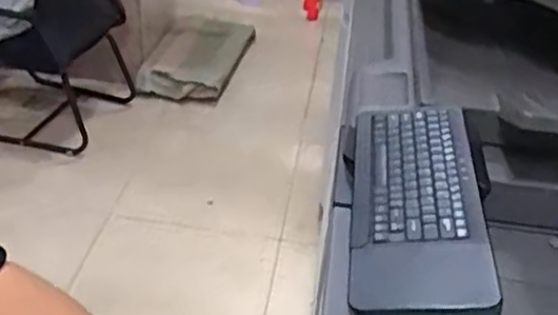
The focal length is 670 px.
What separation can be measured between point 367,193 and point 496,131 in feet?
0.758

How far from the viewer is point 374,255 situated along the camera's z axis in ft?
2.146

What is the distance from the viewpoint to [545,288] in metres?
0.802

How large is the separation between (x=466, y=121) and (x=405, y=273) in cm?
26.4

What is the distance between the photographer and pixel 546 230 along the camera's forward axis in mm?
849

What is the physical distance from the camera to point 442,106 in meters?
0.849

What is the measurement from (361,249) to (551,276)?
286 mm

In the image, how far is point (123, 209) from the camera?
2805 mm

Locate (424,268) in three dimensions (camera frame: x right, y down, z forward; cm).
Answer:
(13.6, 10.3, 63.4)

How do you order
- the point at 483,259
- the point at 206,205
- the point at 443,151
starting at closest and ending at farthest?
the point at 483,259 → the point at 443,151 → the point at 206,205

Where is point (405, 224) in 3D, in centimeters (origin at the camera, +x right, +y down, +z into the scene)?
(12.6, 6.7, 67.8)

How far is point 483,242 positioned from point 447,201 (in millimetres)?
70

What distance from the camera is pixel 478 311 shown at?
1.910 ft

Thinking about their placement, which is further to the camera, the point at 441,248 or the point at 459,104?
the point at 459,104

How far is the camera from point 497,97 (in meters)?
0.883

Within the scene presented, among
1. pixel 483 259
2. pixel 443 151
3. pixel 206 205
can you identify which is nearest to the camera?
pixel 483 259

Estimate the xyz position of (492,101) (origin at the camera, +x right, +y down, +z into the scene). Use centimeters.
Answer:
(27.4, -7.2, 87.9)

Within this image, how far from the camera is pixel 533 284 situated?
80.7 cm

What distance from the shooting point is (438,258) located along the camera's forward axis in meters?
0.639

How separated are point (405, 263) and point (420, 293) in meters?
0.045

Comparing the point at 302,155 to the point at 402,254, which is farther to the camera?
the point at 302,155

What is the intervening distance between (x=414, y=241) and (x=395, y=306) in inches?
3.48

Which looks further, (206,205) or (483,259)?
(206,205)
